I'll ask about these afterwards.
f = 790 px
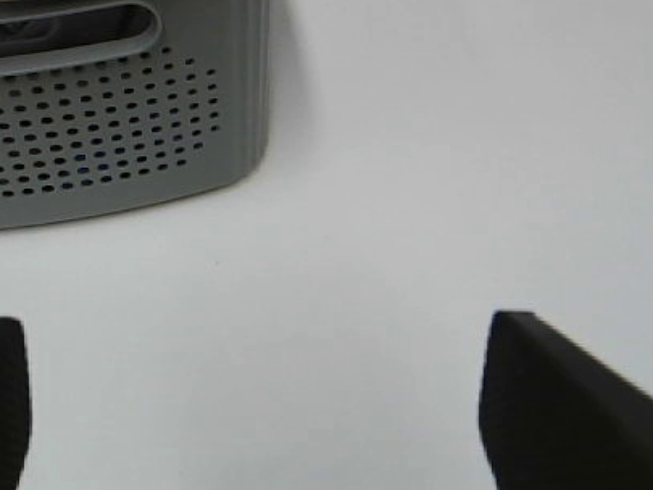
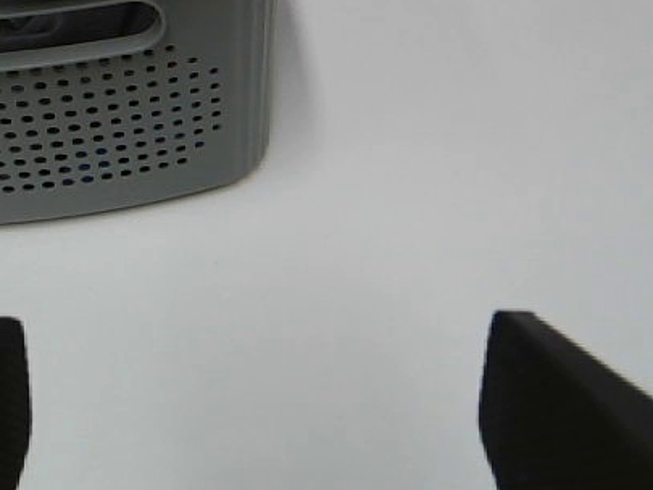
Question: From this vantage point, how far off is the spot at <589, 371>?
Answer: That's 10 cm.

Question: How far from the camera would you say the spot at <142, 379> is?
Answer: Its depth is about 39 cm.

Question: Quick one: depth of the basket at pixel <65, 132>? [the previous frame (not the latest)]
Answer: I'd say 38 cm.

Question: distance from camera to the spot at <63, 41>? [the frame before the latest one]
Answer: Roughly 35 cm from the viewpoint.

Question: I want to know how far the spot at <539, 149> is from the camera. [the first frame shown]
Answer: About 50 cm.

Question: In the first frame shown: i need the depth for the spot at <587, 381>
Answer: 10 cm from the camera.

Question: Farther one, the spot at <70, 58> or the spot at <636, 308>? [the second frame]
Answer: The spot at <636, 308> sits farther back.

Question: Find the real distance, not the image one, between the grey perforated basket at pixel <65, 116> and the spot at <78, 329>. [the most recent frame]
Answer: 11 cm

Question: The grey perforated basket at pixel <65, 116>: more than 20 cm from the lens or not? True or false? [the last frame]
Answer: true

